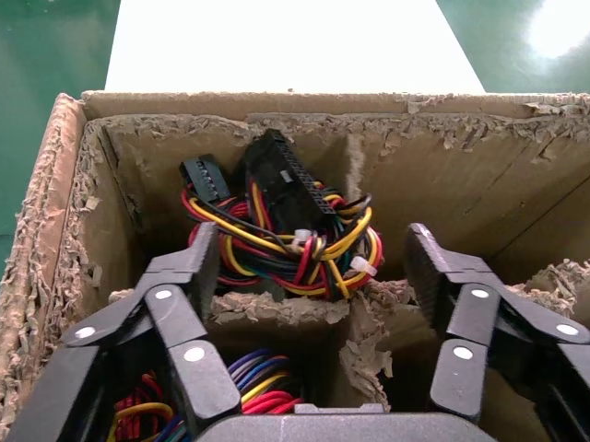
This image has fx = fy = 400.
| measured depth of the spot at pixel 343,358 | 5.7 in. |
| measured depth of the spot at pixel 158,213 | 8.6 in. |
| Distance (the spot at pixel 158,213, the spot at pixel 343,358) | 5.1 in. |
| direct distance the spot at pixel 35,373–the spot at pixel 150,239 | 5.0 in. |
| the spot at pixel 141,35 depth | 23.2 in. |
